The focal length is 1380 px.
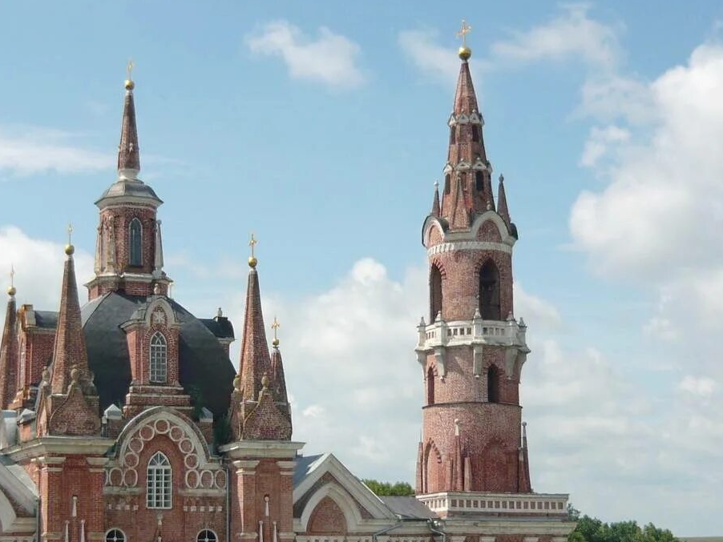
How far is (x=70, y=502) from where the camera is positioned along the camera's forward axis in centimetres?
3541

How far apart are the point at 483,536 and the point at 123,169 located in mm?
16380

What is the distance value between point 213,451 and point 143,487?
2.63 meters

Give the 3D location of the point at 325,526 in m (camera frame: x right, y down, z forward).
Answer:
(-1.05, 7.60, 40.71)

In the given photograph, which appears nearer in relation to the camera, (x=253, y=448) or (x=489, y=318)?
(x=253, y=448)

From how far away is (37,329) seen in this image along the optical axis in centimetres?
4164

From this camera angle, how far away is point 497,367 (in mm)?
45000

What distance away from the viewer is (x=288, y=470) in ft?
125

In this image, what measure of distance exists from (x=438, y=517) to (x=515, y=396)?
4770mm

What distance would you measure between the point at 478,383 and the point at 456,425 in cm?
154

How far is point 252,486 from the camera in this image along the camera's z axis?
3774 cm

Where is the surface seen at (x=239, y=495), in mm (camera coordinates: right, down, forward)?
(-3368, 6237, 37748)

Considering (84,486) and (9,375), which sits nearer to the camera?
(84,486)

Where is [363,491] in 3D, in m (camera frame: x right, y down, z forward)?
(0.06, 6.67, 41.59)

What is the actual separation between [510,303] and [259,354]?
10555mm

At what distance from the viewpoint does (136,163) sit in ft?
145

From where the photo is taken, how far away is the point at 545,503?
44.5m

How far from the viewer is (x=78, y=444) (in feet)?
116

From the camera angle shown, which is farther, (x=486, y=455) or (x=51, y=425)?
(x=486, y=455)

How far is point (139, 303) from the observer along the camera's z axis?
42098mm

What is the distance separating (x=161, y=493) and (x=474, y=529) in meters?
10.9
